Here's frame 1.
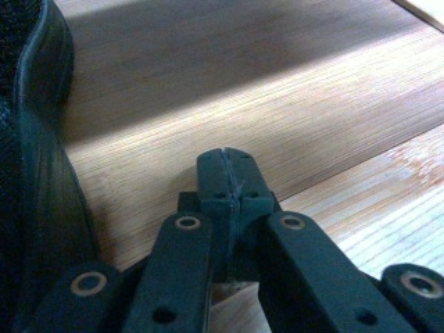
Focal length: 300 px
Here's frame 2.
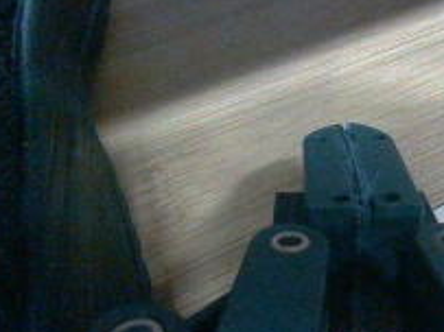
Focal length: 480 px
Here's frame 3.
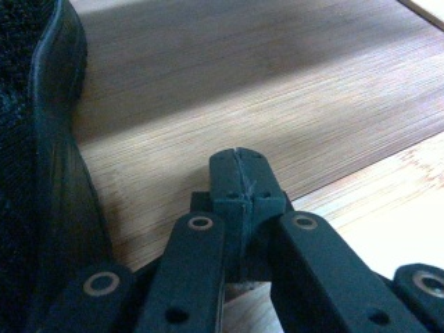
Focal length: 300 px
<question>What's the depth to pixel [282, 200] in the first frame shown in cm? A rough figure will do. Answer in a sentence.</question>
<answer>The scene depth at pixel [282, 200] in the first frame shown is 12 cm.</answer>
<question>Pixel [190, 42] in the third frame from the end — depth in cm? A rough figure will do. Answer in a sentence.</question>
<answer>The estimated depth of pixel [190, 42] in the third frame from the end from the camera is 16 cm.</answer>
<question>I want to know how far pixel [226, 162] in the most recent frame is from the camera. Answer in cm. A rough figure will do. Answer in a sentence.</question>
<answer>As far as I can tell, pixel [226, 162] in the most recent frame is 9 cm from the camera.</answer>
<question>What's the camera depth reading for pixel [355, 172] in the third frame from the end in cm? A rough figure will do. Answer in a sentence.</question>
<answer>Looking through the camera, pixel [355, 172] in the third frame from the end is about 13 cm away.</answer>
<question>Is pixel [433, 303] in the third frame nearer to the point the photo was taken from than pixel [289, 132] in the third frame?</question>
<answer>yes</answer>
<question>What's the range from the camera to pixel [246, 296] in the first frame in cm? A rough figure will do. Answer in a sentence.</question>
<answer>The estimated depth of pixel [246, 296] in the first frame from the camera is 9 cm.</answer>
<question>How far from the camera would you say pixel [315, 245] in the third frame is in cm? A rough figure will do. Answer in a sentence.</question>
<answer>The distance between the lens and pixel [315, 245] in the third frame is 6 cm.</answer>
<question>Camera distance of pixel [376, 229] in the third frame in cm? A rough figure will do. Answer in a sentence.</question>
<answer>The camera is separated from pixel [376, 229] in the third frame by 11 cm.</answer>
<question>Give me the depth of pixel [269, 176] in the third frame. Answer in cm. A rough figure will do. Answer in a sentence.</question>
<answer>As far as I can tell, pixel [269, 176] in the third frame is 8 cm from the camera.</answer>
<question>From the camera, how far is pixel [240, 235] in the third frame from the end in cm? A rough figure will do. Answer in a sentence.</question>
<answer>The depth of pixel [240, 235] in the third frame from the end is 8 cm.</answer>
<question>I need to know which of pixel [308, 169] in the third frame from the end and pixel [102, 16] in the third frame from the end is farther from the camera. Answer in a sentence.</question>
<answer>Of pixel [308, 169] in the third frame from the end and pixel [102, 16] in the third frame from the end, the more distant from the viewpoint is pixel [102, 16] in the third frame from the end.</answer>
